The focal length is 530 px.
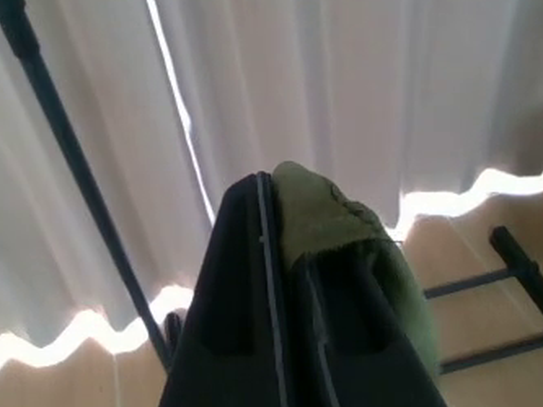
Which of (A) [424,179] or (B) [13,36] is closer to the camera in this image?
(B) [13,36]

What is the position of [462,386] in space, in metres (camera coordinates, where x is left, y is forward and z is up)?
(-0.343, 0.990, -0.334)

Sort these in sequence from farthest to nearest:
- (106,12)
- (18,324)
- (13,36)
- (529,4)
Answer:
(18,324) → (529,4) → (106,12) → (13,36)

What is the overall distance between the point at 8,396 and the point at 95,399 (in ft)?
0.661

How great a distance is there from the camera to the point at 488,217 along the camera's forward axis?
1249 millimetres

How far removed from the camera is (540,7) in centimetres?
92.5

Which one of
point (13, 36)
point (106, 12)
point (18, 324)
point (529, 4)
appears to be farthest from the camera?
point (18, 324)

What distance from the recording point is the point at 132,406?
103.8 centimetres

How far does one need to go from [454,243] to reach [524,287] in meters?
0.169

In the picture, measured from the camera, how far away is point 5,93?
795 millimetres

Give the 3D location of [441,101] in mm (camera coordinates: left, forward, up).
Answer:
(-303, 1002, 185)

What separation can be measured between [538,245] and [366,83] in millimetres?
569

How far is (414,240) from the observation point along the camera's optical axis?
1248 millimetres

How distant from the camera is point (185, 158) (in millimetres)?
969

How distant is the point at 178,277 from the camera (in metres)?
1.124

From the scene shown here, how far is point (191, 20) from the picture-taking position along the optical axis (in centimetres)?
80.4

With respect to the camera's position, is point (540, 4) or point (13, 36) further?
point (540, 4)

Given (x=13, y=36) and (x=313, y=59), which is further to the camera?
(x=313, y=59)

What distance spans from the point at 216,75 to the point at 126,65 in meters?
0.143

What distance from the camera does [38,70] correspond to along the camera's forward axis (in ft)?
1.721

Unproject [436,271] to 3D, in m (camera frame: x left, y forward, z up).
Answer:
(-0.353, 1.189, -0.148)

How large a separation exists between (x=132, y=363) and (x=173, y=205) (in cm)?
36.4

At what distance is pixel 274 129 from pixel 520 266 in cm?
60.6
